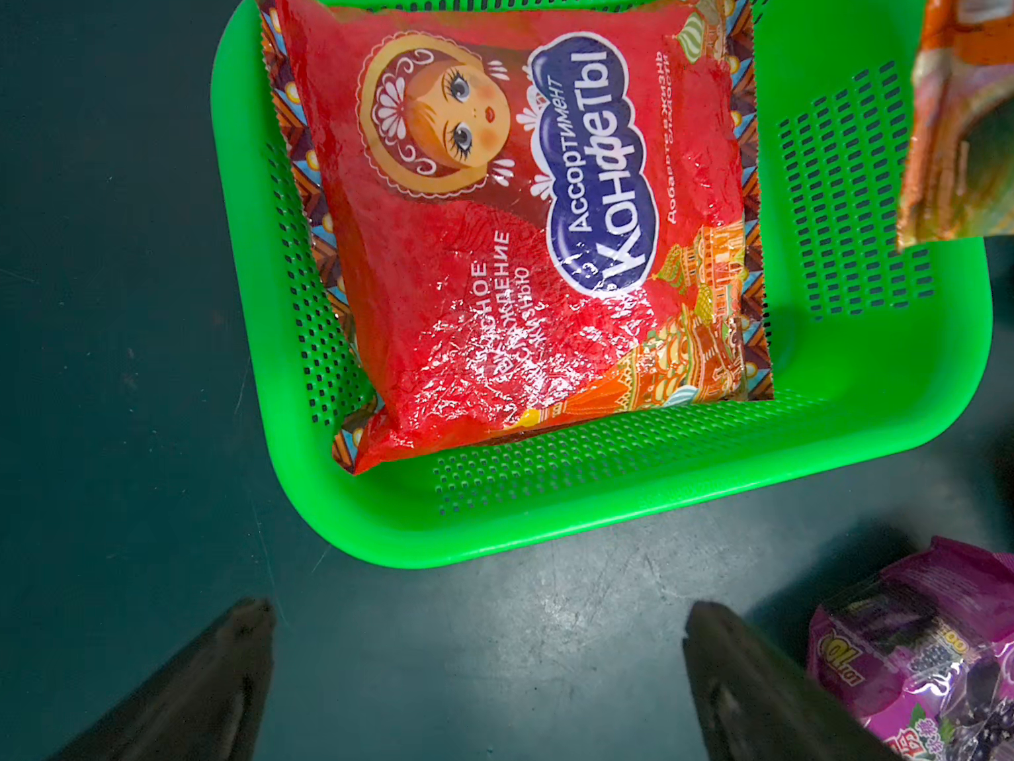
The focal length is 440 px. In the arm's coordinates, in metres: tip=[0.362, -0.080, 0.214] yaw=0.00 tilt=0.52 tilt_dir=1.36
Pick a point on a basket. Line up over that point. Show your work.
Basket: pixel (881, 318)
Going straight down, the gripper lands at: (451, 505)
Offset right in the image ≈ 0.261 m
Offset up in the image ≈ 0.092 m
Image right, in the arm's axes = (cos(yaw), sin(yaw)) = (cos(0.00), sin(0.00)) = (1.000, 0.000)
Image up, in the arm's axes = (-sin(yaw), cos(yaw)) = (0.000, 1.000)
Move = offset right * image right + offset up * image up = 0.261 * (1.000, 0.000) + 0.092 * (0.000, 1.000) = (0.261, 0.092) m
Goal = tip + move = (0.362, -0.080) + (0.261, 0.092) = (0.623, 0.012) m
Length of the move = sqrt(0.261^2 + 0.092^2) = 0.277 m
Lined up before moving (within 0.02 m)? 0.277 >= 0.02, so no
